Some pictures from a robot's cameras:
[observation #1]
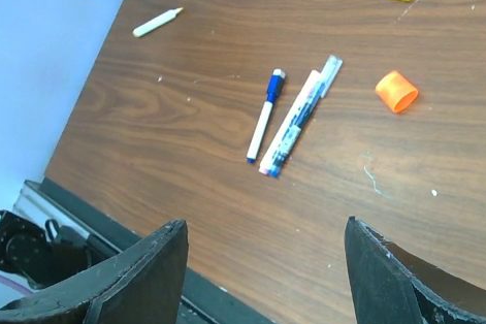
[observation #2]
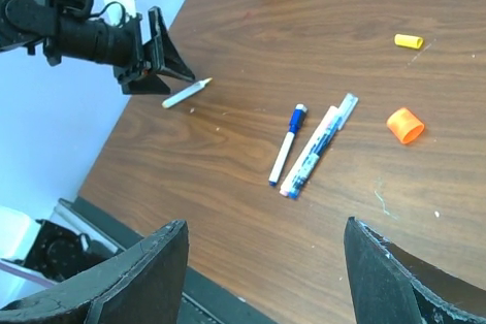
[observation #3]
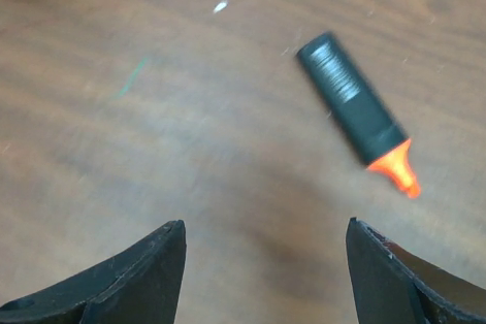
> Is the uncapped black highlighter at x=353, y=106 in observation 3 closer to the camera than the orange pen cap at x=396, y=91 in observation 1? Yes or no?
yes
